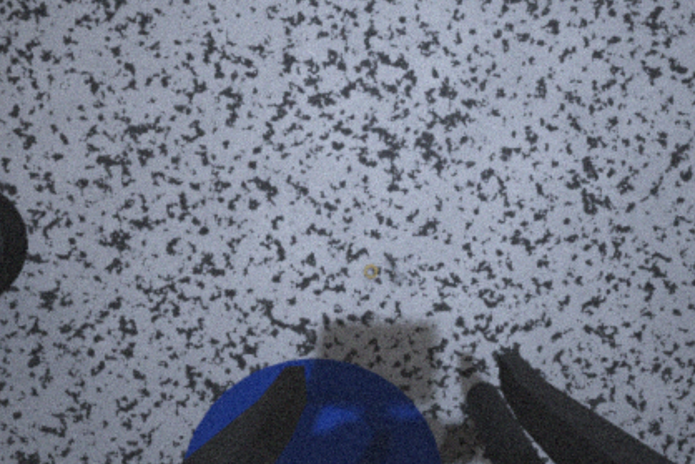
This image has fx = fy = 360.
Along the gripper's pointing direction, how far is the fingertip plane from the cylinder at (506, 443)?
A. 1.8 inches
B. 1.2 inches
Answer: A.
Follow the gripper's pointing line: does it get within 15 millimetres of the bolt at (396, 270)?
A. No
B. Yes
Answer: A.
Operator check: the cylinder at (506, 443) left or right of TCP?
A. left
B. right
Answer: B.
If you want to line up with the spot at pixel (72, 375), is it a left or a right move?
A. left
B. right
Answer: A.
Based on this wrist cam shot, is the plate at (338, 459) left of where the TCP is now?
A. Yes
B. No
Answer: A.
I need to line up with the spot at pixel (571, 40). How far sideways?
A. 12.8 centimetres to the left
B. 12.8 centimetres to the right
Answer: B.
